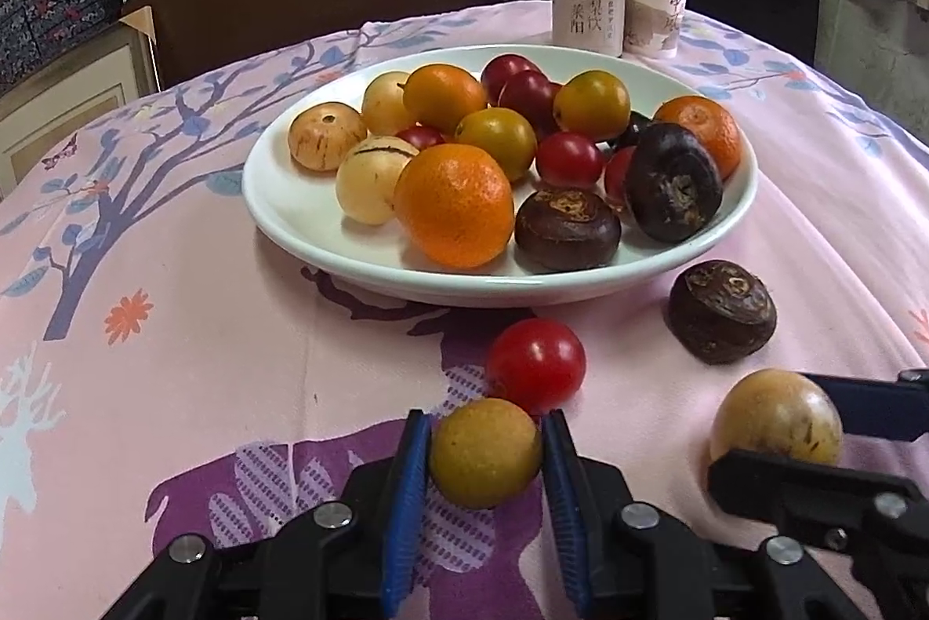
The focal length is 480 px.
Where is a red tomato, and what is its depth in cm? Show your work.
Position in the image: (536, 365)
Opposite edges: (492, 343), (581, 385)
Apparent span = √((581 - 492)² + (385 - 343)²) = 98 px
Real span ≈ 3.0 cm
Distance = focal length × real span / apparent span = 480 × 3.0 / 98 = 14.7 cm
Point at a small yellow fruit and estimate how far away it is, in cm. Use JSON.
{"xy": [485, 454], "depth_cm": 11.0}
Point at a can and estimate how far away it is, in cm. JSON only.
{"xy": [587, 8], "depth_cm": 34.4}
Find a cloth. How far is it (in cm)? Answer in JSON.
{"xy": [178, 403], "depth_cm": 16.0}
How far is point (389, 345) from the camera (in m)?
0.175
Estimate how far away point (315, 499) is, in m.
0.134
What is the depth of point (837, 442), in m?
0.104
